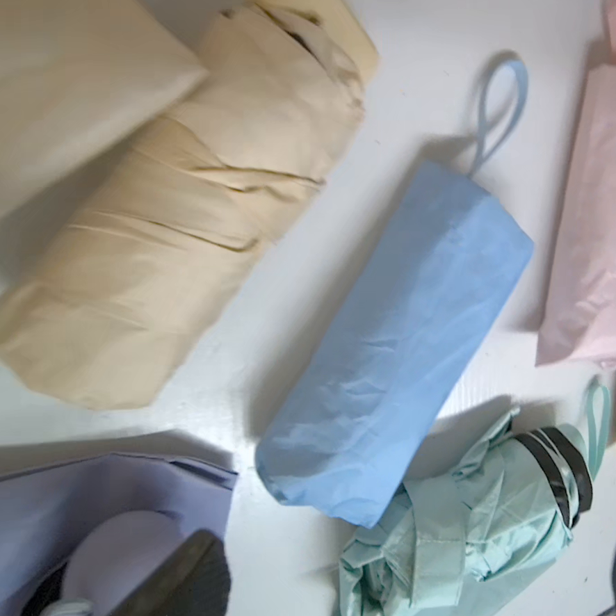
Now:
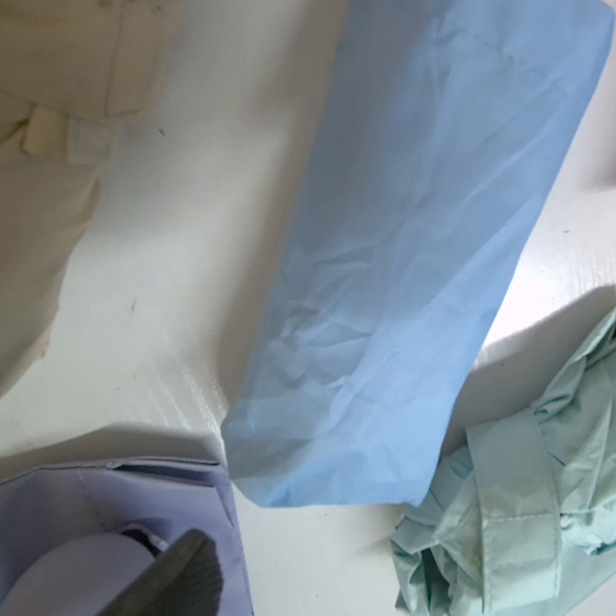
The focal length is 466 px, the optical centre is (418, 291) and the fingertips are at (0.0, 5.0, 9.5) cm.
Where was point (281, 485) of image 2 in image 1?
[304, 485]
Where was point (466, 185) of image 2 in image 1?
[451, 316]
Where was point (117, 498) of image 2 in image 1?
[160, 487]
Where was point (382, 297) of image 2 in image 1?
[395, 371]
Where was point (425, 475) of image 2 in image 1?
[386, 500]
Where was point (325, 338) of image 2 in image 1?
[357, 389]
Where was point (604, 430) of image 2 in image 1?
[498, 488]
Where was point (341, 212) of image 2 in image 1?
[383, 317]
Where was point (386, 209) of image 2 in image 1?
[410, 321]
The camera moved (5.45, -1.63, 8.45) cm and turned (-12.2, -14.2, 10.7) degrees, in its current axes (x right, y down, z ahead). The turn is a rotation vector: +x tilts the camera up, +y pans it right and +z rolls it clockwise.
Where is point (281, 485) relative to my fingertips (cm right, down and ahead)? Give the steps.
In image 1: (304, 485)
Lens distortion: small
With the camera's turn undone = (304, 485) rotated by (12.2, 14.2, -10.7) degrees = (451, 380)
Shift in x = 451 - 281 = 170 px
Pixels from centre = 451 - 418 = 33 px
Depth = (focal length * move right - pixels from centre * move ahead) / shift = (466 * 5.45 - 33 * 8.45) / 170 = (2539.7 - 278.85) / 170 = 2260.85 / 170 = 13.3 cm
Right of the camera ≈ -3.9 cm
Down from the camera ≈ 5.2 cm
From the fingertips = (right, down, depth) - fingertips = (-3.9, 5.2, 13.3) - (0.0, 5.0, 9.5) = (-3.9, 0.2, 3.8) cm
Would closing now pinch that exact spot? no
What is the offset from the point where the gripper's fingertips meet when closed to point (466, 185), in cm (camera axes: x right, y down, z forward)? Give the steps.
In image 1: (451, 316)
Lens distortion: small
With the camera's turn undone = (451, 316) rotated by (12.2, 14.2, -10.7) degrees = (567, 196)
Shift in x = 567 - 466 = 101 px
Pixels from centre = 567 - 418 = 149 px
Depth = (focal length * move right - pixels from centre * move ahead) / shift = (466 * 5.45 - 149 * 8.45) / 101 = (2539.7 - 1259.05) / 101 = 1280.65 / 101 = 12.7 cm
Right of the camera ≈ 1.3 cm
Down from the camera ≈ -2.7 cm
From the fingertips = (right, down, depth) - fingertips = (1.3, -2.7, 12.7) - (0.0, 5.0, 9.5) = (1.3, -7.7, 3.2) cm
Would closing now pinch that exact spot? no
